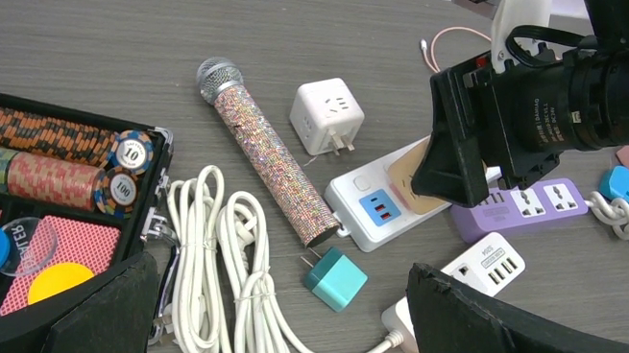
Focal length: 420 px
**Horizontally in the camera view, the space between the glitter microphone and the teal adapter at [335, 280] lies on which side of the glitter microphone, right or left?
[1] right
[2] left**
1

**Which way should the glitter microphone slide to get closer to the centre of the photo, right or left?
[1] right
[2] left**
1

